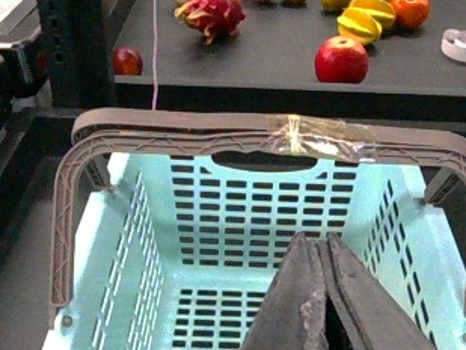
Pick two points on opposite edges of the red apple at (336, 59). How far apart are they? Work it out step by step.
Actual size ≈ 9.4 cm
Endpoints: (315, 59), (368, 59)
Size in the image = 368 - 315 = 53 px
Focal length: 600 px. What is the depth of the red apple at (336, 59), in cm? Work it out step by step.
Distance from the camera = focal length · actual size / size in the image = 600 · 9.4 / 53 = 106.4 cm
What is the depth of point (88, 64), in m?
0.878
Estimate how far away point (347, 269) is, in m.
0.085
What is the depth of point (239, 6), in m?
1.247
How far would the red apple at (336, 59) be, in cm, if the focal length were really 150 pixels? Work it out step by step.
Distance from the camera = focal length · actual size / size in the image = 150 · 9.4 / 53 = 26.6 cm
